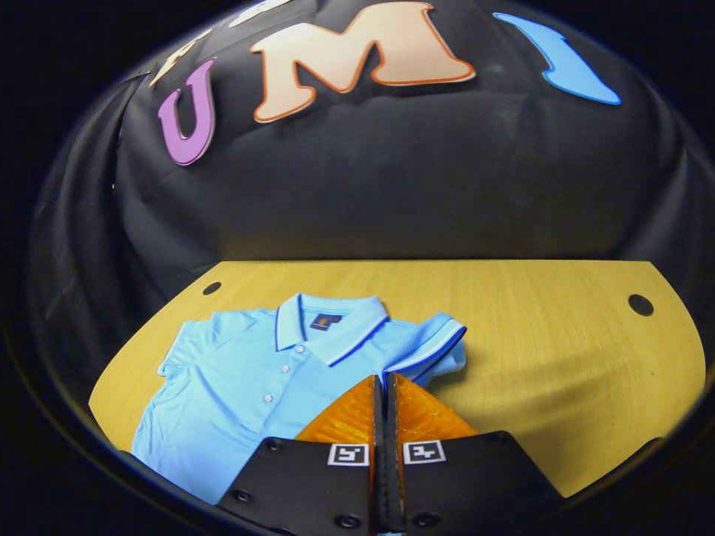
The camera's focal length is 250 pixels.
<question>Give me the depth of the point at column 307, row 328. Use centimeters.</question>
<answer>32.1 centimeters</answer>
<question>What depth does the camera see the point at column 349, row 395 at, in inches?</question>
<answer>4.2 inches</answer>
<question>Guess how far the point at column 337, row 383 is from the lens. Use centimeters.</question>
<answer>22.7 centimeters</answer>
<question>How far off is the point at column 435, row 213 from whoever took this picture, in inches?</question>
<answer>13.8 inches</answer>
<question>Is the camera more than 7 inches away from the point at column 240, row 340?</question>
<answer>Yes</answer>
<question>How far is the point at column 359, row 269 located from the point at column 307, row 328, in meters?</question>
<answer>0.161 meters</answer>
